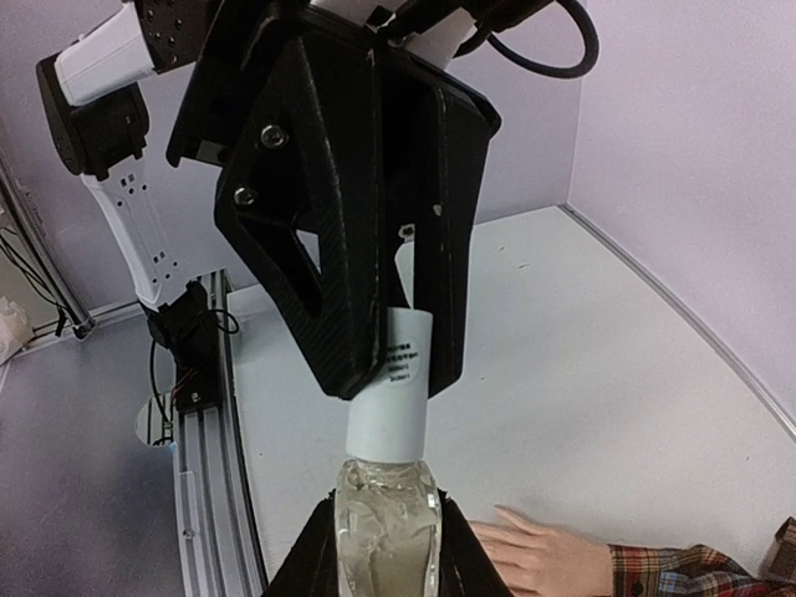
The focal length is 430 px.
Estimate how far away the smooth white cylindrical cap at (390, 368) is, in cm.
8.4
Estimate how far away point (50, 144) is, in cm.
49.8
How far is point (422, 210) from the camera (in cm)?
9.8
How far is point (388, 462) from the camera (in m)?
0.079
